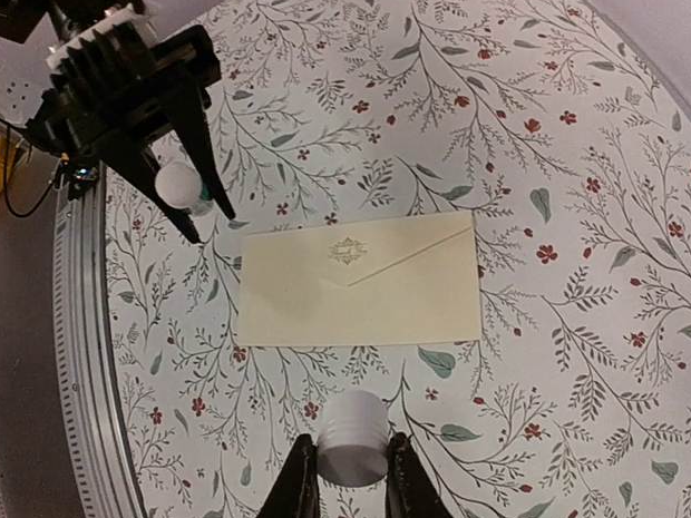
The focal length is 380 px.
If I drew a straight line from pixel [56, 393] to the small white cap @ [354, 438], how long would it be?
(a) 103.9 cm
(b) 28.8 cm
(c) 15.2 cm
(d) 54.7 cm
d
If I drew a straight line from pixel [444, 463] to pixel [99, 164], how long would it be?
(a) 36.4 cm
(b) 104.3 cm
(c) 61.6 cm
c
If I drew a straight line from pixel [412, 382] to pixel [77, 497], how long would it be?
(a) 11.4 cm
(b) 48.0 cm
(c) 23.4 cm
b
